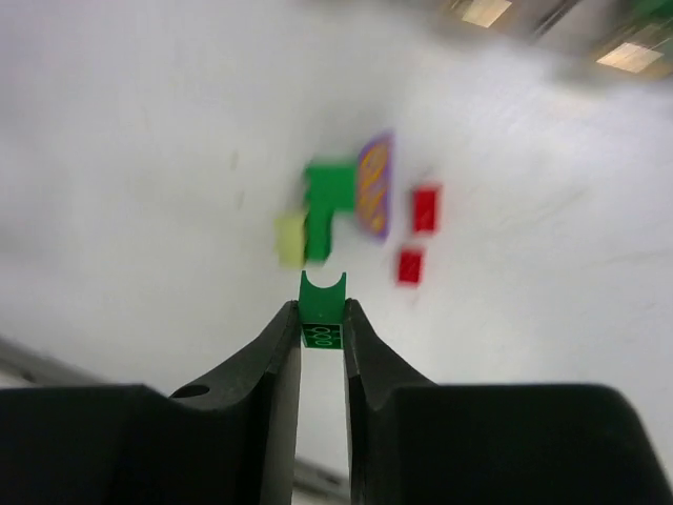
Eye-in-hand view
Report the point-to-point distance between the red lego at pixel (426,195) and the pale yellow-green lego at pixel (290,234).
approx 8.7 centimetres
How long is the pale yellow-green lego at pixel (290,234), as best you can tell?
3.2 centimetres end to end.
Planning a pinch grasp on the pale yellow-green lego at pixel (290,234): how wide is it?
Somewhere near 1.7 centimetres.
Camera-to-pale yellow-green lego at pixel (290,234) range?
That's 24.3 centimetres.
